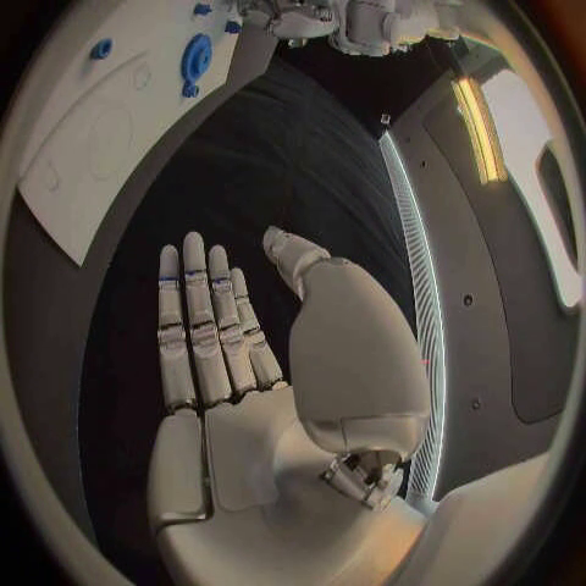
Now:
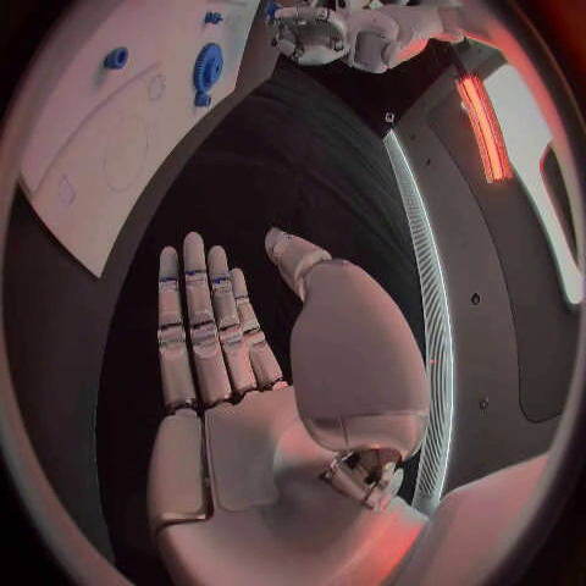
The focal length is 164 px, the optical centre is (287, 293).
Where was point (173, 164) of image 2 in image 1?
[160, 154]
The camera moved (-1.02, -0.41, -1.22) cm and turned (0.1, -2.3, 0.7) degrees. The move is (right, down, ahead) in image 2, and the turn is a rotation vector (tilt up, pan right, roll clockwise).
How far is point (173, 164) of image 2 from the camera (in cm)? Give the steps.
Match in image 1: (160, 154)
Lens distortion: too large to triangulate
Depth: about 19.1 cm
